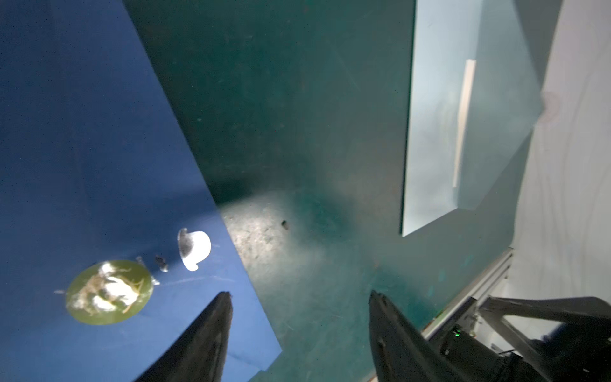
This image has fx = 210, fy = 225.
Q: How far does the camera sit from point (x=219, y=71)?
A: roughly 10.4 cm
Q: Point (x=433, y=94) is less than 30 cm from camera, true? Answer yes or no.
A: yes
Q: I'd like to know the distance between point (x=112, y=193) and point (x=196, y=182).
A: roughly 3.3 cm
